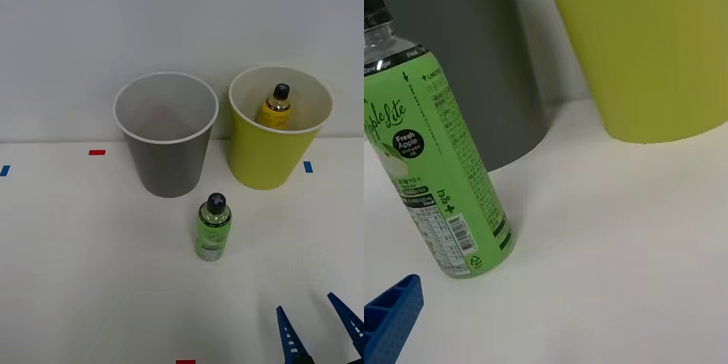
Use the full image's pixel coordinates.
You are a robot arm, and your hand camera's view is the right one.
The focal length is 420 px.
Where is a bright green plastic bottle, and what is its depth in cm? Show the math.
Position in the image: (424, 155)
Opposite edges: (377, 152), (458, 108)
Size in pixels = √((458 − 377)² + (152 − 108)²) = 92 px
Real size ≈ 6.0 cm
Depth = focal length × real size ÷ size in pixels = 420 × 6.0 ÷ 92 = 27.4 cm
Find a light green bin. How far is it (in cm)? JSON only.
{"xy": [654, 1], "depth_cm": 35.6}
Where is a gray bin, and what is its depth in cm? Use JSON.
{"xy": [462, 54], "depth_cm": 41.7}
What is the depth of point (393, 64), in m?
0.248
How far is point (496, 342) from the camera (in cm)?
25.7
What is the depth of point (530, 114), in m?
0.492
